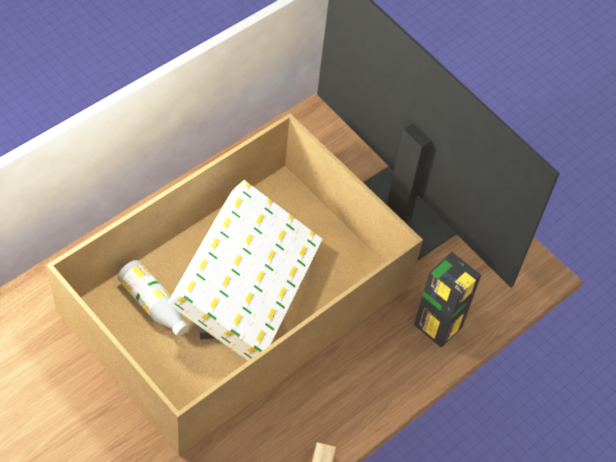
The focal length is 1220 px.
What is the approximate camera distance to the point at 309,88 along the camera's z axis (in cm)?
294.6

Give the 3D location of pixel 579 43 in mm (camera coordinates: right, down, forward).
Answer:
(908, -627, 4072)

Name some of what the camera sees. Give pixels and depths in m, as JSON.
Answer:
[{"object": "monitor", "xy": [433, 140], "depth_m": 2.366}, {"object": "box", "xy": [446, 299], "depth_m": 2.306}]

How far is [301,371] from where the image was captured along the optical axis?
7.823ft

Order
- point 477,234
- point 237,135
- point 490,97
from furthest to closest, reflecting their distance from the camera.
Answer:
point 490,97
point 237,135
point 477,234

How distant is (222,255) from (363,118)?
0.444 metres

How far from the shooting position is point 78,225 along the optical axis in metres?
2.661

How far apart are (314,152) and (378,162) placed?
0.726 ft

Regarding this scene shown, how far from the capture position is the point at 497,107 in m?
3.889

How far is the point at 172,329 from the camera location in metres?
2.376

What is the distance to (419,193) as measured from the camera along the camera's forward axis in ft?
8.249

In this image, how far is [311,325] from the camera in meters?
2.273

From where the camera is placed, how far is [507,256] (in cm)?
236.2

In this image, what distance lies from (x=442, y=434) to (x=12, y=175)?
56.33 inches

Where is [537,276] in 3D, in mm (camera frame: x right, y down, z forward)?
(481, 94, 2549)

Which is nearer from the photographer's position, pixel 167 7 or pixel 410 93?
pixel 410 93

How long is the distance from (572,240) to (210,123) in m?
1.363

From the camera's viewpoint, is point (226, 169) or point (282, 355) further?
point (226, 169)
